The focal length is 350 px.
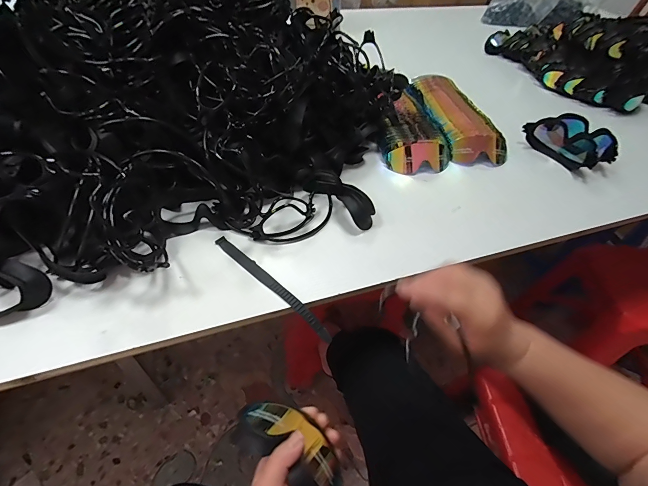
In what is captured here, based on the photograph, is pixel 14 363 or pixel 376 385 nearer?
pixel 14 363

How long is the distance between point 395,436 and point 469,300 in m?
0.256

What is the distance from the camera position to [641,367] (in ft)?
3.791

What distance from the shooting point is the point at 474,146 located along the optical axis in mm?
671

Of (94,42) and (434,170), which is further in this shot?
(434,170)

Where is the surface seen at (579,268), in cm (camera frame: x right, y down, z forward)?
(74.6, 7.4, 103.1)

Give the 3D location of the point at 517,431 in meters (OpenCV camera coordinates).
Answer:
(0.370, 0.360, 0.673)

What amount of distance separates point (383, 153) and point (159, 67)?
39.6 cm

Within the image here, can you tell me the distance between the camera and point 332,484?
0.354 metres

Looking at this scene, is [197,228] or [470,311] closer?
[470,311]

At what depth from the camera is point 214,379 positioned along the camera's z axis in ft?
3.676

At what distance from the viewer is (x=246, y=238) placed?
0.514 metres

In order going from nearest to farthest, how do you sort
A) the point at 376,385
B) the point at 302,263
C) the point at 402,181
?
the point at 302,263 < the point at 376,385 < the point at 402,181

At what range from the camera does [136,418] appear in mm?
1038

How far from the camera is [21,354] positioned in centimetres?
38.2

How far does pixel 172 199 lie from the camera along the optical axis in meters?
0.535

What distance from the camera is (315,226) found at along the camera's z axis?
54.3 centimetres

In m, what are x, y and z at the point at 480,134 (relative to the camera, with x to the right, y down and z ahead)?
(0.295, -0.206, 0.666)

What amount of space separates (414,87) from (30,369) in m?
0.876

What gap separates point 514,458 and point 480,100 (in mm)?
1040

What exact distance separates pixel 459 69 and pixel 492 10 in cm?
29.2

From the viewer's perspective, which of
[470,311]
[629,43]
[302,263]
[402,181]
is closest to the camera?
[470,311]

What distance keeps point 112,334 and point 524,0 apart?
168.6cm
